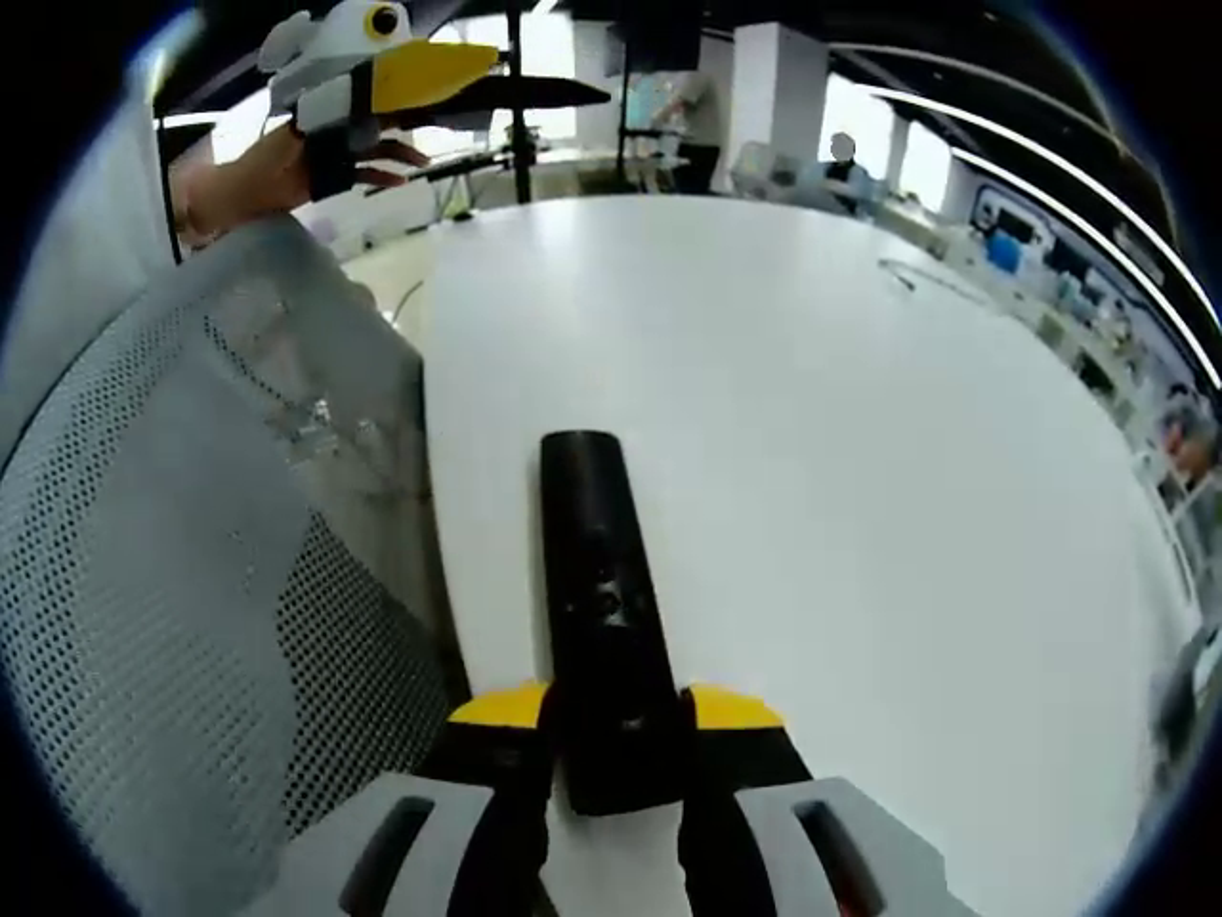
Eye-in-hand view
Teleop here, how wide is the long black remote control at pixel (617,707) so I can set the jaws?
Approx. 3 cm
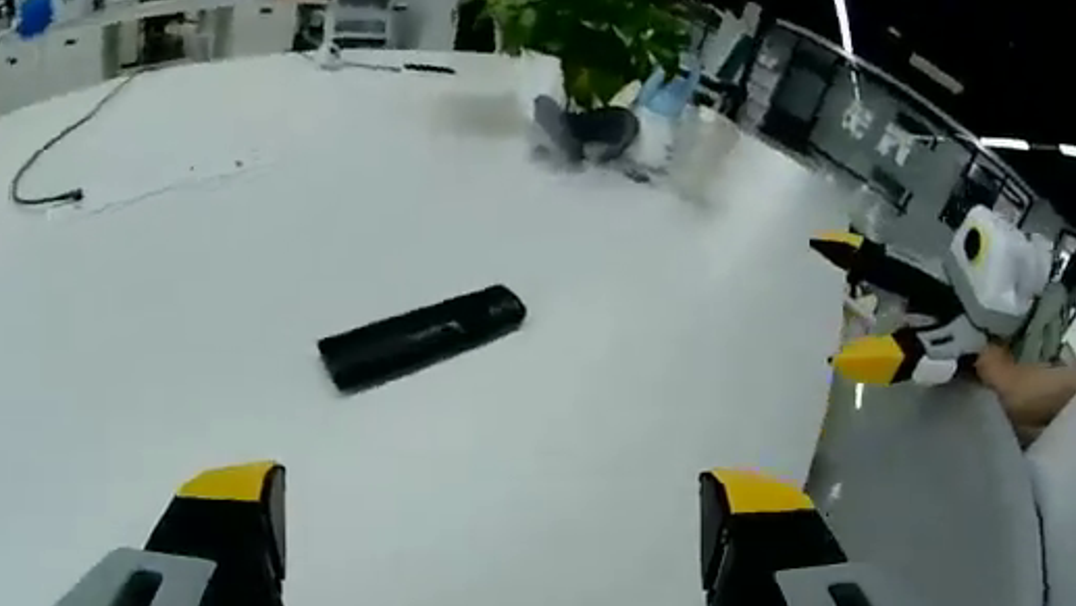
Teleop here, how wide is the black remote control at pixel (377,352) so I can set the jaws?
Approx. 4 cm
